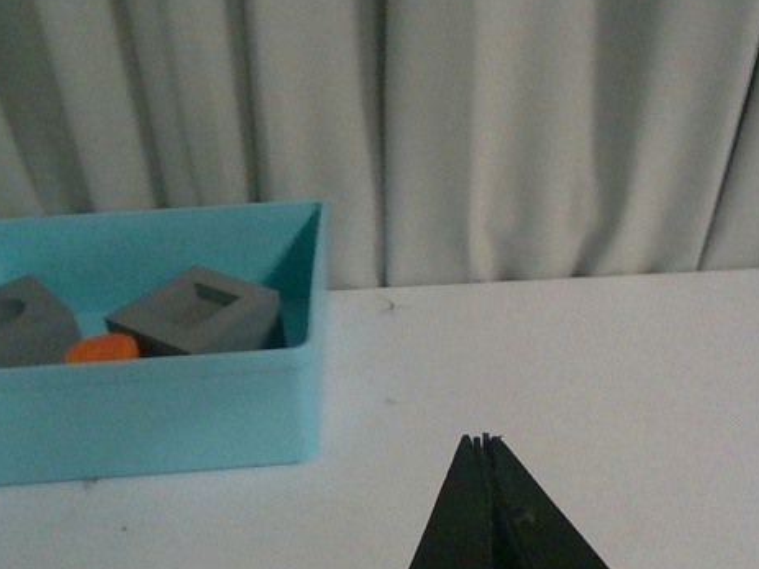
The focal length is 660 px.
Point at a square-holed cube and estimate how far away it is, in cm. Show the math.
Position in the image: (207, 312)
Opposite edges: (110, 314), (278, 306)
Span in pixels = √((278 − 110)² + (314 − 306)²) = 168 px
Actual span ≈ 11.9 cm
Depth = focal length × actual span / span in pixels = 660 × 11.9 / 168 = 46.8 cm
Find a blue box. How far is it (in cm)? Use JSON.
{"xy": [38, 423], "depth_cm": 40.6}
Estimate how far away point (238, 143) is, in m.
0.561
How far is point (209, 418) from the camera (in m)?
0.414
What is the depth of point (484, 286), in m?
0.648
